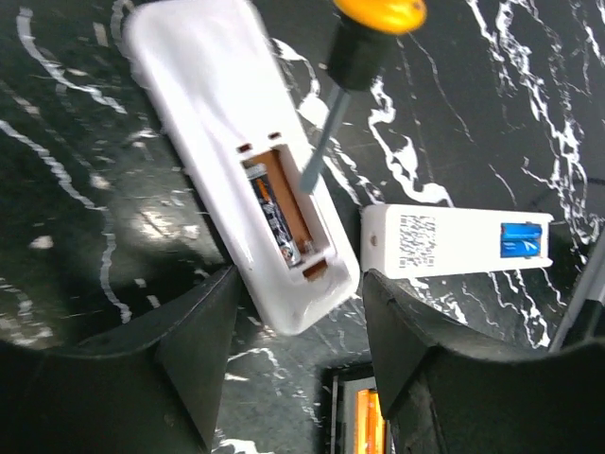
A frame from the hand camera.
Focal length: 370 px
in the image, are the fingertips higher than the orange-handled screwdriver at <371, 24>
No.
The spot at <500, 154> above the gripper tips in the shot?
Yes.
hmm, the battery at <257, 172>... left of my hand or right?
Left.
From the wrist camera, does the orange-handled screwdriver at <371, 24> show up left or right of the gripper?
Right.
